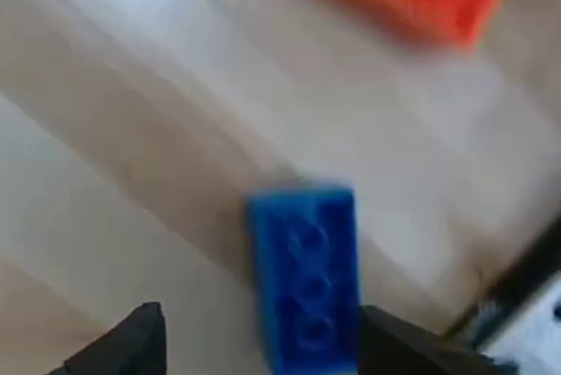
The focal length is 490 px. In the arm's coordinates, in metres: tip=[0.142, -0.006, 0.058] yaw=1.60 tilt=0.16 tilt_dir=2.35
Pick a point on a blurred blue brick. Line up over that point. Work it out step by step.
Blurred blue brick: at (305, 281)
Where the gripper would land: (227, 242)
Gap right in the image ~ 0.024 m
Gap up in the image ~ -0.010 m
Image right, in the arm's axes = (cos(yaw), sin(yaw)) = (cos(1.60), sin(1.60)) = (-0.029, 1.000)
Image up, in the arm's axes = (-sin(yaw), cos(yaw)) = (-1.000, -0.029)
Move = gap right * image right + gap up * image up = 0.024 * (-0.029, 1.000) + (-0.010) * (-1.000, -0.029) = (0.009, 0.024) m
New position = tip + move = (0.142, -0.006) + (0.009, 0.024) = (0.151, 0.018) m
Length of the move = sqrt(0.009**2 + 0.024**2) = 0.026 m
Lined up already (within 0.02 m)? 0.026 >= 0.02, so no
